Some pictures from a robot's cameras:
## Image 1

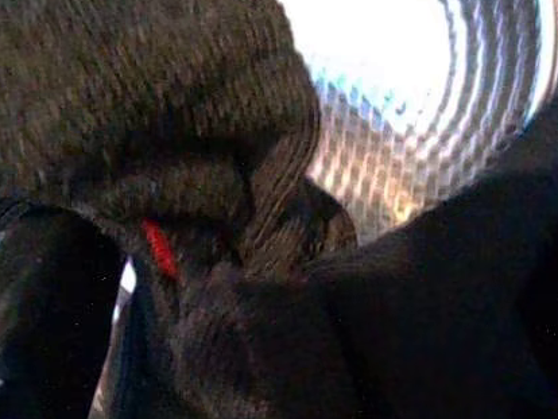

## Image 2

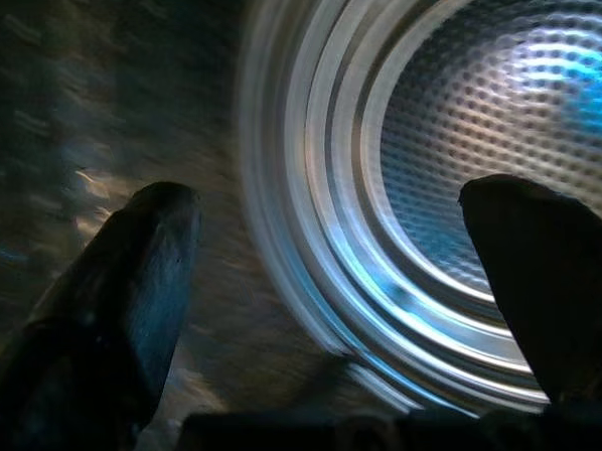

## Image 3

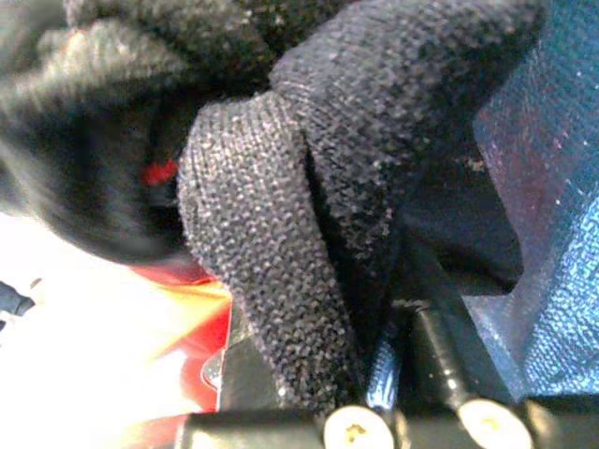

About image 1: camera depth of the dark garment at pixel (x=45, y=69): 6 centimeters
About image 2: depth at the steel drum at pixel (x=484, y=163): 41 centimeters
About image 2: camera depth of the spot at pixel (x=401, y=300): 47 centimeters
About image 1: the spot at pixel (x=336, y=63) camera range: 38 centimeters
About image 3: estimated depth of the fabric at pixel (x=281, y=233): 5 centimeters
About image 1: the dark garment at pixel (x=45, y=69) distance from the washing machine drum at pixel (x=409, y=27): 34 centimeters
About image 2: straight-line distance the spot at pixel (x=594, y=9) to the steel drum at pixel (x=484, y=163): 15 centimeters
